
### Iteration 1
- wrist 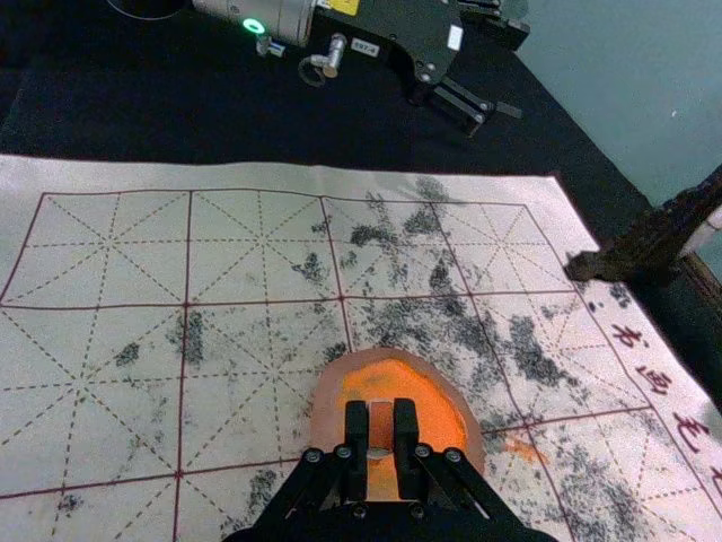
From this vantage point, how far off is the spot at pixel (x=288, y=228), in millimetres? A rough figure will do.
329
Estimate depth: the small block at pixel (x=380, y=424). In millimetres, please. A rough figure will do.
161
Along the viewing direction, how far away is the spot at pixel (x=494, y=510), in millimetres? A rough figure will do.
121
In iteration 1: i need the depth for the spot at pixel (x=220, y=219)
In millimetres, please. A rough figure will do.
321

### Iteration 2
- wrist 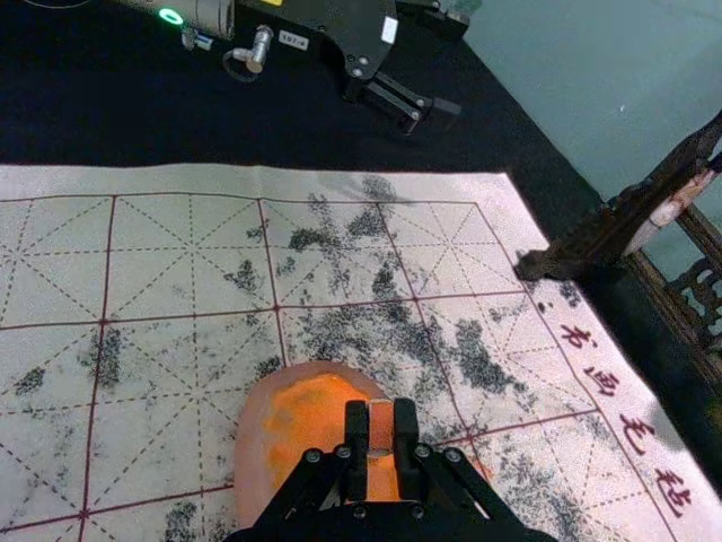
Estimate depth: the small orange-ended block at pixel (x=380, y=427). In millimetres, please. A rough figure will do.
160
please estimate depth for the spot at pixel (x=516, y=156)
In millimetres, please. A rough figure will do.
472
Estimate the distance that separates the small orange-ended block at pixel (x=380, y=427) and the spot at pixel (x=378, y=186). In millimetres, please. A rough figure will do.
259
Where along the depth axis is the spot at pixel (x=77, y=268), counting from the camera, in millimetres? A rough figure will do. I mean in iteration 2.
267
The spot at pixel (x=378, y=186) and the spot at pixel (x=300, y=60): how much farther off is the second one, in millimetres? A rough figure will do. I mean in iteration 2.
103

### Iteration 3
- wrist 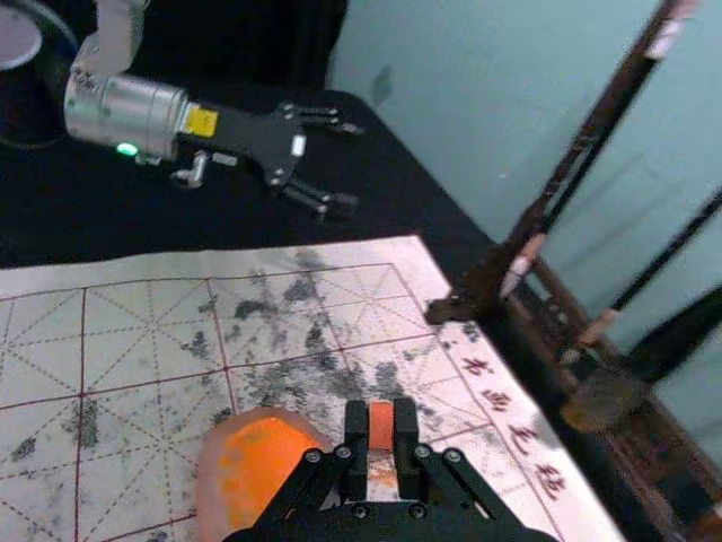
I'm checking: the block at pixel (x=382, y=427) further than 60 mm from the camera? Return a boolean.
true
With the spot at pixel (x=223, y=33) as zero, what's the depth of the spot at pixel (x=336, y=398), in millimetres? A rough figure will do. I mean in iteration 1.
-253
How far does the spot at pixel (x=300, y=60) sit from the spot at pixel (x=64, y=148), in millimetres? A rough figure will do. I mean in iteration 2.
265
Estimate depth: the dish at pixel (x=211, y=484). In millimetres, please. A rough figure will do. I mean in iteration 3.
274
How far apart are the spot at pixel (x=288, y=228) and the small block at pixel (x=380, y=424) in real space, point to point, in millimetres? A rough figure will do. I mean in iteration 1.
199
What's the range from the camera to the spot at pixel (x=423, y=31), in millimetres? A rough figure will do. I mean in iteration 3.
655
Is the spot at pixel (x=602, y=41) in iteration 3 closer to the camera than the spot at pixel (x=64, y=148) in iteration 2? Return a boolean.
false
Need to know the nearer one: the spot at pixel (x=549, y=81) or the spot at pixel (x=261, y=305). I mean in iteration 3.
spot at pixel (x=261, y=305)
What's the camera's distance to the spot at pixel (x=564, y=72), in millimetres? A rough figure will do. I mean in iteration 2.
495
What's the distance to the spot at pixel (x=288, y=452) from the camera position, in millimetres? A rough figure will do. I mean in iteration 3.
297
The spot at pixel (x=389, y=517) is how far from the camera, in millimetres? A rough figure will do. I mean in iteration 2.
107
